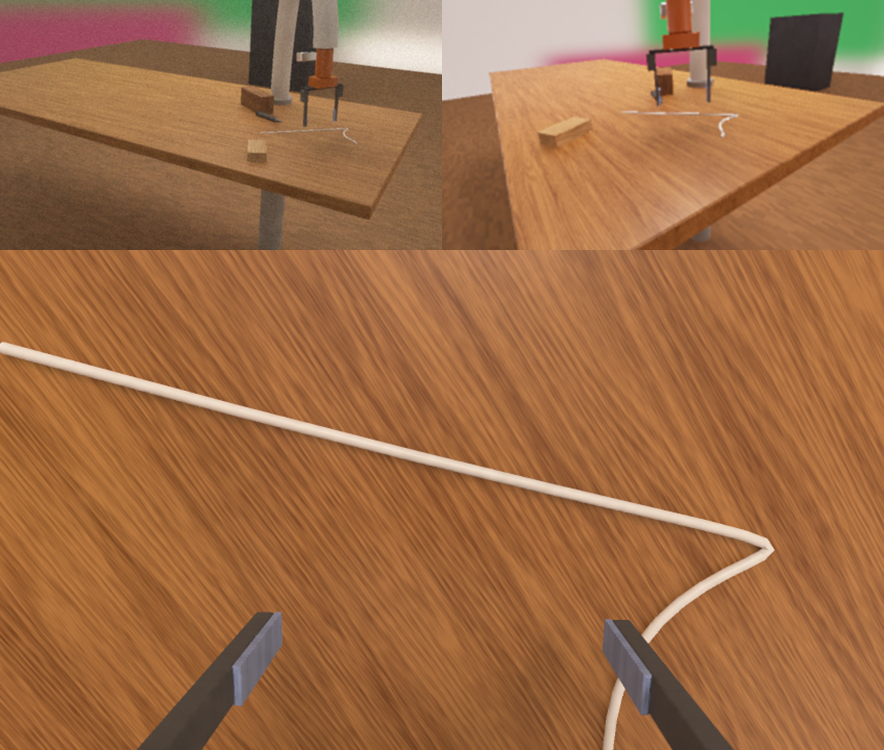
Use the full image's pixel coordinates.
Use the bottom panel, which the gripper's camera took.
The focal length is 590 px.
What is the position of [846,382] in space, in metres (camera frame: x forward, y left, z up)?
(0.195, -0.134, 0.039)

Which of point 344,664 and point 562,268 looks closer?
point 562,268

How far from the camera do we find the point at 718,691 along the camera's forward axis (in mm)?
215

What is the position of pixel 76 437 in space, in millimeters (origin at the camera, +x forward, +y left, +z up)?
(194, 120, 21)

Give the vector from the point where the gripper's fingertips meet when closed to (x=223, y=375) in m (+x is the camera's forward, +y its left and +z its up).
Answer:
(0.022, 0.071, 0.078)

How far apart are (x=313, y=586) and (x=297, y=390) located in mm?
67

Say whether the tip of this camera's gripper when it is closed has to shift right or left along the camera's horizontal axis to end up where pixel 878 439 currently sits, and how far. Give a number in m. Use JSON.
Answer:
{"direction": "right", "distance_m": 0.147}

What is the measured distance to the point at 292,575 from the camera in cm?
20.4

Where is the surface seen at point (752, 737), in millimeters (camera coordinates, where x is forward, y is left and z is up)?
(219, -116, -88)

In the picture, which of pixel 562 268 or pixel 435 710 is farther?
pixel 435 710

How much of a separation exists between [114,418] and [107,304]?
0.036 meters

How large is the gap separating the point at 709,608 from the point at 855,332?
0.103m

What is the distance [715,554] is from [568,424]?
7.0cm

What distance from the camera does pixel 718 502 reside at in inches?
7.94

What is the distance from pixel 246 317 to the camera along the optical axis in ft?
0.615

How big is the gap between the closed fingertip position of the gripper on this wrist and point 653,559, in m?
0.084

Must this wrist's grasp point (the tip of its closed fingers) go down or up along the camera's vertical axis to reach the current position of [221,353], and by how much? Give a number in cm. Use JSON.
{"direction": "up", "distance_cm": 8.5}

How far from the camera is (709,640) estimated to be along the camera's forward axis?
0.693ft

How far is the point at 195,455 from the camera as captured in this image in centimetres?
19.5

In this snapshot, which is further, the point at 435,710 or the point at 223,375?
the point at 435,710

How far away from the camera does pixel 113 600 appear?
0.670 feet

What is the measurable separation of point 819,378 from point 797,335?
0.016 m

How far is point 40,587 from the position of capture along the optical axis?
0.666 feet

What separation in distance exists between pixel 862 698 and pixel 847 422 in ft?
0.337

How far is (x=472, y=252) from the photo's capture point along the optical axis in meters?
0.185
